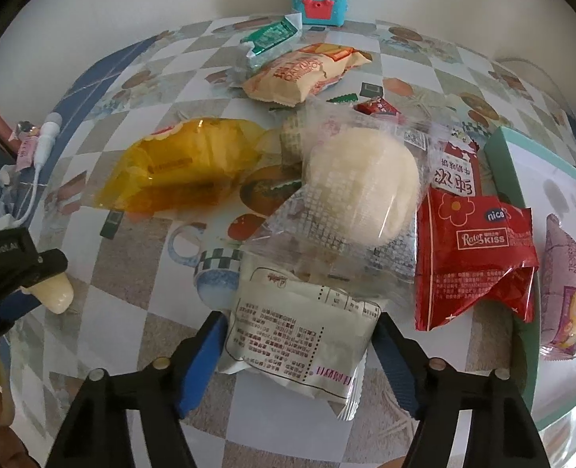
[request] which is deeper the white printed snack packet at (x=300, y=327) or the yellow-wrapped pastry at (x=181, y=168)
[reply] yellow-wrapped pastry
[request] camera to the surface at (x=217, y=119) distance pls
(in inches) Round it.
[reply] 5
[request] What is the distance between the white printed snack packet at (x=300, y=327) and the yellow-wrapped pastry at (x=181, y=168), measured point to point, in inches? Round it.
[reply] 4
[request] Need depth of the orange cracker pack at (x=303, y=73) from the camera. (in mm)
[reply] 149
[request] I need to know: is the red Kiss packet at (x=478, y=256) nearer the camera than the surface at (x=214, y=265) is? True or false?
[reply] true
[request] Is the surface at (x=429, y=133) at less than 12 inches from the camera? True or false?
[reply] true
